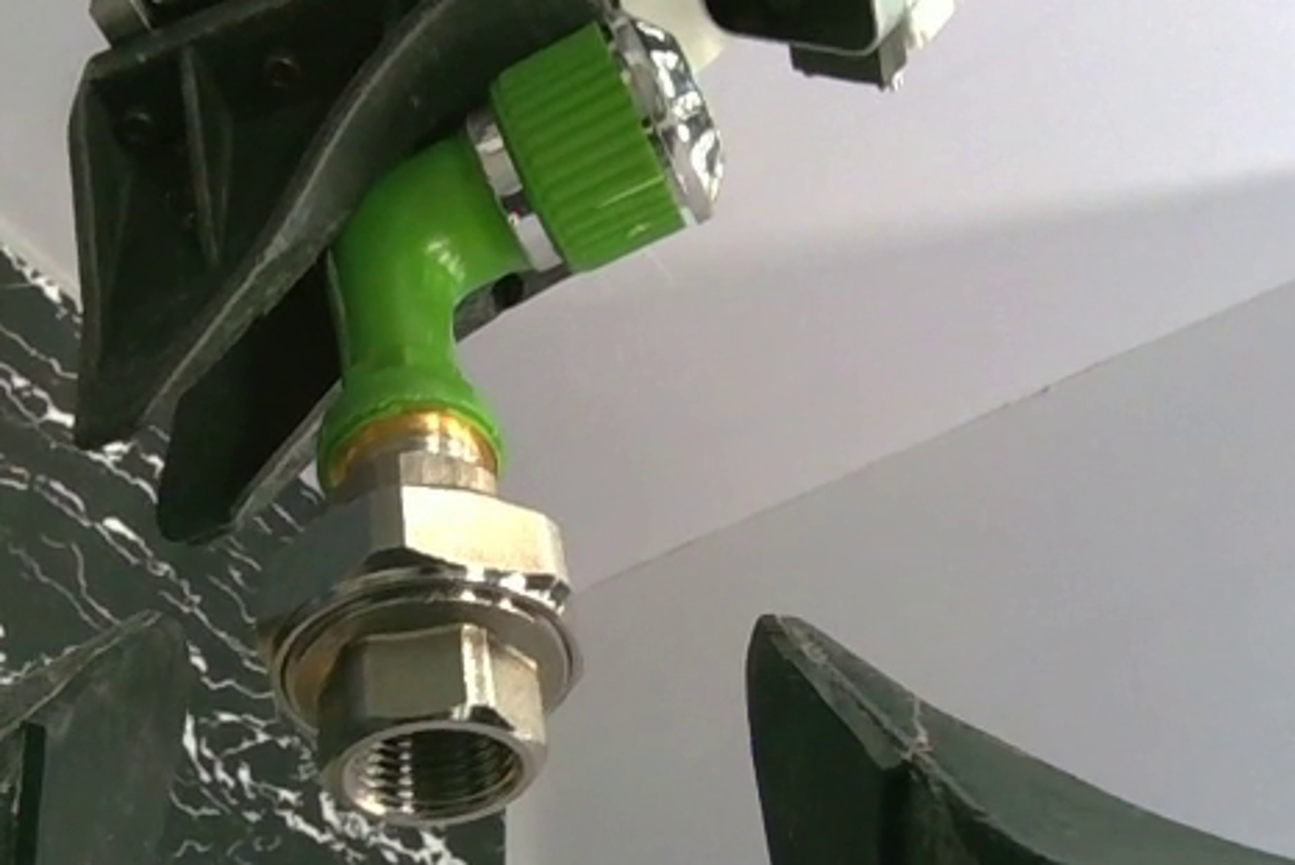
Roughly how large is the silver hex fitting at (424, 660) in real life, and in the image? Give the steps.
Actual size ≈ 4.8 cm
Edge pixels: (384, 454), (457, 823)
Apparent size = √((457 − 384)² + (823 − 454)²) = 376 px
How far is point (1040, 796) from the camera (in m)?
0.085
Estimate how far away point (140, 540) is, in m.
0.776
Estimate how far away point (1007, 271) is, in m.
0.856
